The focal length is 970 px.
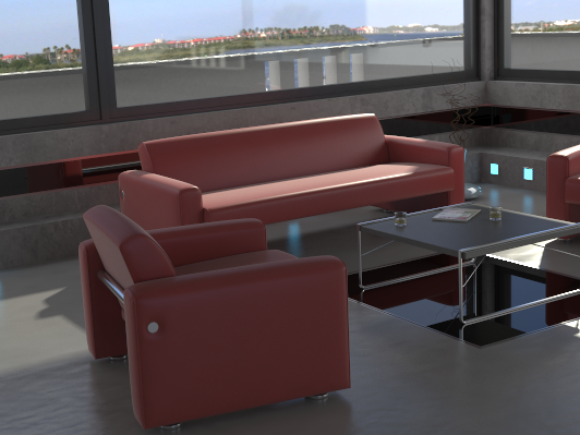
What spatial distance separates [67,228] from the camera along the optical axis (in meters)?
7.44

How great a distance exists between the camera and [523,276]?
651 cm

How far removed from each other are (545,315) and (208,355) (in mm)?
2322

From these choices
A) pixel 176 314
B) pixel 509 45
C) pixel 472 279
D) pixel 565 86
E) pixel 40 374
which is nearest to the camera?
pixel 176 314

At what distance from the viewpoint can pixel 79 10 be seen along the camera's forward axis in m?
7.71

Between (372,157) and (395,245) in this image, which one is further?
(372,157)

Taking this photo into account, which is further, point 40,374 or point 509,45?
point 509,45

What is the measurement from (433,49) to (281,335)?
6.06 m

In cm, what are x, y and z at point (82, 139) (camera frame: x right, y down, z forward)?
(-168, -64, 773)

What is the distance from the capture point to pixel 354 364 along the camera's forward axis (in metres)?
5.04

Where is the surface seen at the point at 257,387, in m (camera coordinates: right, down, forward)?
(-0.15, 0.77, 4.41)

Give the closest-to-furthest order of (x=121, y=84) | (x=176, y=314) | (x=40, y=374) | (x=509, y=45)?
1. (x=176, y=314)
2. (x=40, y=374)
3. (x=121, y=84)
4. (x=509, y=45)

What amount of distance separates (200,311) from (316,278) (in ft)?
1.87

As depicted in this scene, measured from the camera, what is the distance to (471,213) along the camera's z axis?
6435 mm

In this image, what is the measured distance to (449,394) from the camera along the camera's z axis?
182 inches

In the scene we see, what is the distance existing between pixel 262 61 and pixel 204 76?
61cm

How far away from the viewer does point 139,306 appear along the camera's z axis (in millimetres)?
4120

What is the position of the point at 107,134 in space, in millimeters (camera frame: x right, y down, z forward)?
(-1500, -681, 7852)

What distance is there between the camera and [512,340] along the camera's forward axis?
209 inches

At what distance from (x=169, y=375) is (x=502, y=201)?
5325 millimetres

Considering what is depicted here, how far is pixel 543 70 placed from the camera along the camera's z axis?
379 inches

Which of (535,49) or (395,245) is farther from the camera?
(535,49)

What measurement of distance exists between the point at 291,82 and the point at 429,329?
3991mm
